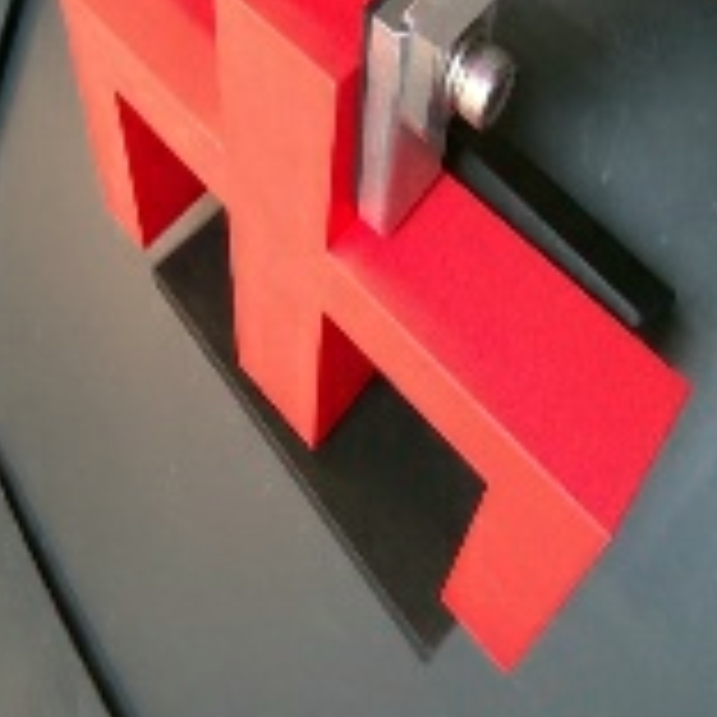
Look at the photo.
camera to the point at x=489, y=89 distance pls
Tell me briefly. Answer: Estimated at 11.2 cm.
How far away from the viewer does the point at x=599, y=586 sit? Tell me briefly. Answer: Around 20.0 cm.
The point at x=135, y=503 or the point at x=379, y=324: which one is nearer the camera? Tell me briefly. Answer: The point at x=379, y=324, I think.
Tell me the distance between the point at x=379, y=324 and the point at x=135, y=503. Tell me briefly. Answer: Roughly 18.4 cm.
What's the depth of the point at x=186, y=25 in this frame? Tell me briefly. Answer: Close to 16.5 cm.
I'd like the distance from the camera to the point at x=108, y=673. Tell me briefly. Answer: The depth is 30.7 cm.
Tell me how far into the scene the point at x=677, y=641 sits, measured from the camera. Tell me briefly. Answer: Somewhere near 19.2 cm.
